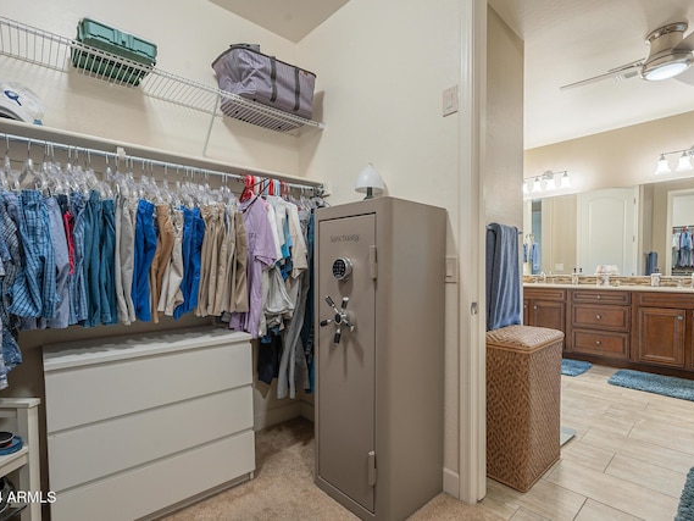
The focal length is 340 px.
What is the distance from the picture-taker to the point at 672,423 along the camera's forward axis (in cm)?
223

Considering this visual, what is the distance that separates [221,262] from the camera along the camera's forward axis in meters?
1.75

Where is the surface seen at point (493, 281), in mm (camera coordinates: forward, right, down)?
(1975, 861, 121)

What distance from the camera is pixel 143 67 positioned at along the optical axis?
170 cm

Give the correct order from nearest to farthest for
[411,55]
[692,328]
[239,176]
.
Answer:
[411,55] < [239,176] < [692,328]

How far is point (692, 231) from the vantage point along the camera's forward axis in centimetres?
327

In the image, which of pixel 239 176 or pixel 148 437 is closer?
pixel 148 437

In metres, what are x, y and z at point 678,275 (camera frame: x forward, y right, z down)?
(3.34, 3.36, 0.15)

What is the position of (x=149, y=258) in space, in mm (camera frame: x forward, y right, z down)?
(1569, -884, -12)

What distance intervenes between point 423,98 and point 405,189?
1.51ft

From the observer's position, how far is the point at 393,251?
1.38m

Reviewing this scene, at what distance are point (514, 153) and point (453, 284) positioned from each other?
1323 mm

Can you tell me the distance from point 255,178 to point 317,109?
0.76m

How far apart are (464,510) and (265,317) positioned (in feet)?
4.29

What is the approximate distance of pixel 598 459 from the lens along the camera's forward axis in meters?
1.86

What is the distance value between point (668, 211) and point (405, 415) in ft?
12.6

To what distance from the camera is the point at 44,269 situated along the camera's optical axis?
51.4 inches

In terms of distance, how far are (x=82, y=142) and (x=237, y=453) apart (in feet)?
5.30

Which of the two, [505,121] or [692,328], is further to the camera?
[692,328]

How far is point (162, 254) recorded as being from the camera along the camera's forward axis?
1606 millimetres

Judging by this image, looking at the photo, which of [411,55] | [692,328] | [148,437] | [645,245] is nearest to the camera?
[148,437]

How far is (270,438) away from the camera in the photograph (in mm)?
2199

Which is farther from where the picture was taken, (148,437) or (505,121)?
(505,121)
